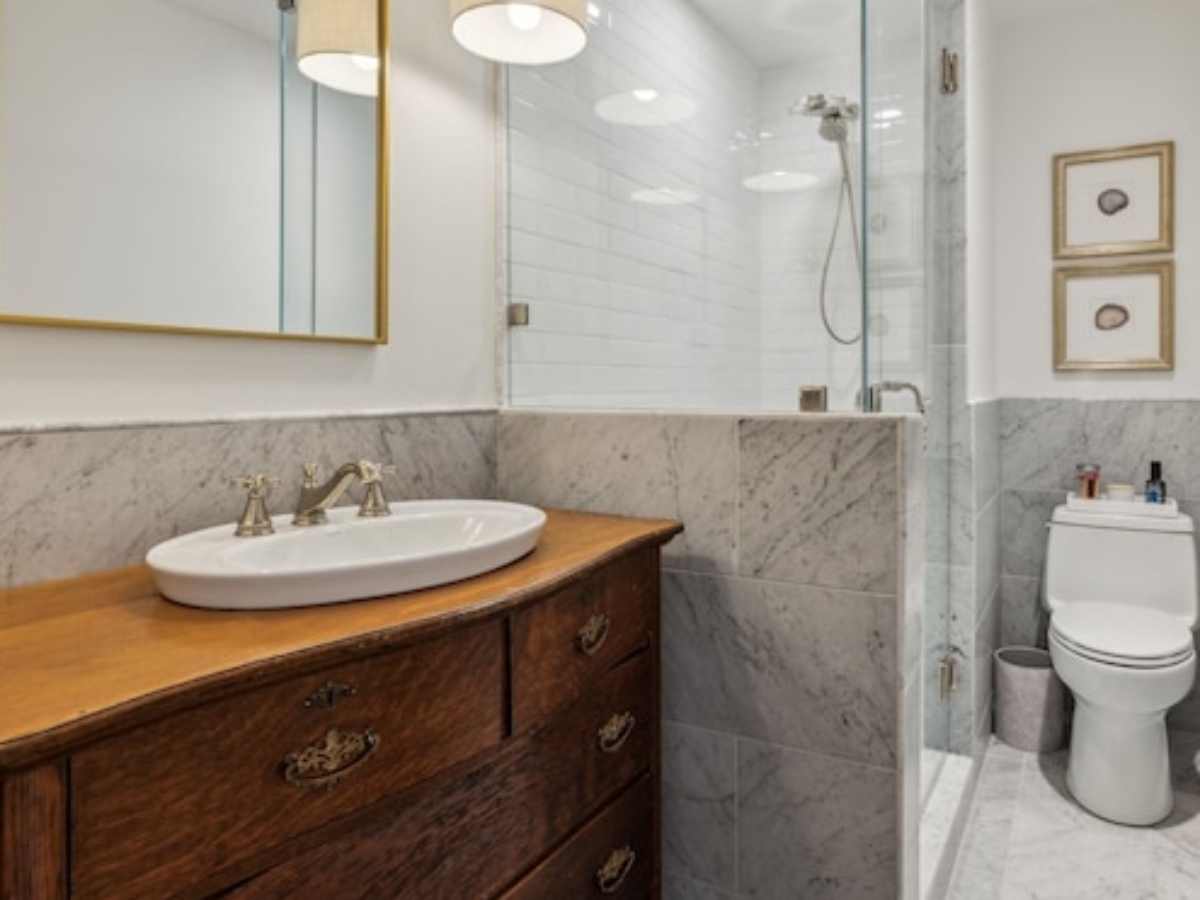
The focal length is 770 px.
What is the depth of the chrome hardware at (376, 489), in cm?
130.0
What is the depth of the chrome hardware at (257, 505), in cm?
114.3
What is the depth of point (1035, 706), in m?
2.561
